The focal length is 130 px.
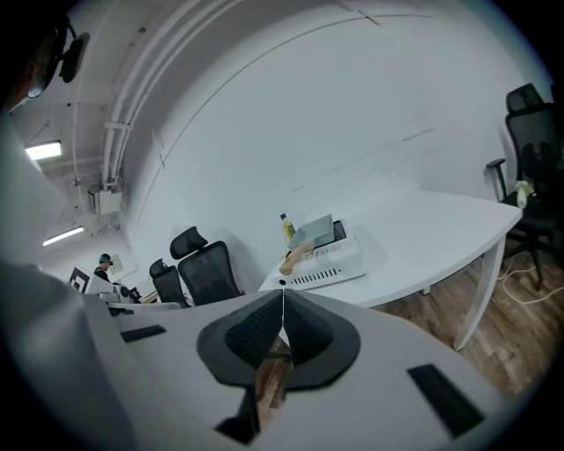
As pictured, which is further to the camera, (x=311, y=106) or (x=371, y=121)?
(x=311, y=106)

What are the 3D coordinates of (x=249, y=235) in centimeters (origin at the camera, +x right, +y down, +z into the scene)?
(-27.1, 9.5, 105.2)

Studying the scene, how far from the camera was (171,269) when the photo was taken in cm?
125.0

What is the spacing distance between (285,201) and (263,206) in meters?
0.172

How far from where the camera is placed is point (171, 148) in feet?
3.684

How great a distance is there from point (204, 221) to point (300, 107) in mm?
1261

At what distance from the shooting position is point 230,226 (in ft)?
3.598

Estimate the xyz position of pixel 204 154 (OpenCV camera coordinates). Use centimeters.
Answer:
(-70.4, -61.8, 99.4)

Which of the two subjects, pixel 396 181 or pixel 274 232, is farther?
pixel 274 232

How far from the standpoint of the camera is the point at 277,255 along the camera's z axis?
1018 millimetres

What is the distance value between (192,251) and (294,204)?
950mm

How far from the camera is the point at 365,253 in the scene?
37.4 cm

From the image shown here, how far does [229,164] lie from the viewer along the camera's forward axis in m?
0.936

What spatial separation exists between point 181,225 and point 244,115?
1.378 m

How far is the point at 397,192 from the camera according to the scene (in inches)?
24.31

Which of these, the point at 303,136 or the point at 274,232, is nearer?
the point at 303,136

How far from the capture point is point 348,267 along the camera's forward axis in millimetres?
289

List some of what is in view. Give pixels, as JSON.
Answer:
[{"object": "pan", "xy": [315, 230]}]
